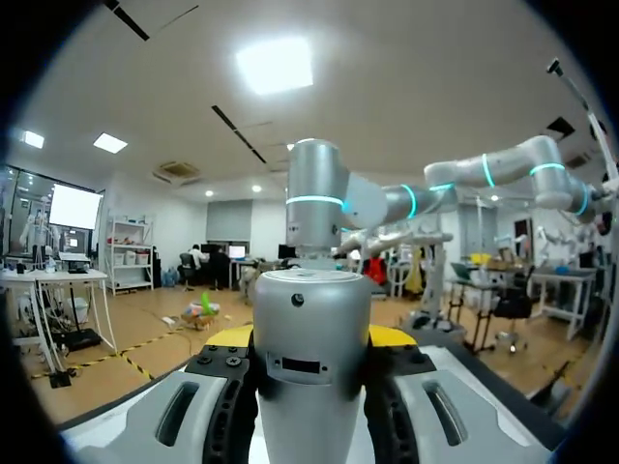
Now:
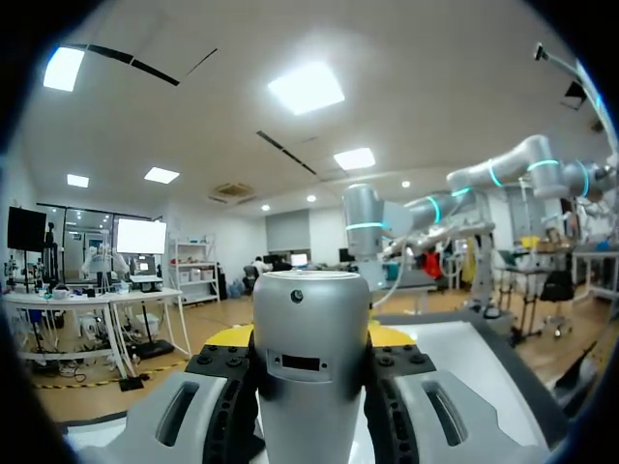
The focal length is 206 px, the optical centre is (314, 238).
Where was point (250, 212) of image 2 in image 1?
[194, 196]
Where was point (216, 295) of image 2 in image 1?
[150, 282]
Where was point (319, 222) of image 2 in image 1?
[262, 215]
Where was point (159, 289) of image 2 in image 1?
[85, 270]
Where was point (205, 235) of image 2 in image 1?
[144, 215]
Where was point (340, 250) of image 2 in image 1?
[280, 246]
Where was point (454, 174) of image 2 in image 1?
[433, 166]
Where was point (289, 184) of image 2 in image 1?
[237, 170]
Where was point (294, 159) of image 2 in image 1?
[245, 142]
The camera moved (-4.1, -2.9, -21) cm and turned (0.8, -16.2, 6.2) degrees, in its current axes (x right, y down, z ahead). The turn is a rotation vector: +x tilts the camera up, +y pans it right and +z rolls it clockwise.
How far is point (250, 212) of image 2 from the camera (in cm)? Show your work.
Match in image 1: (194, 196)
Lens distortion: too large to triangulate
Estimated depth ≈ 556.3 cm
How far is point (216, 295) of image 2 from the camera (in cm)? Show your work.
Match in image 1: (150, 282)
Lens distortion: too large to triangulate
Estimated depth ≈ 452.4 cm
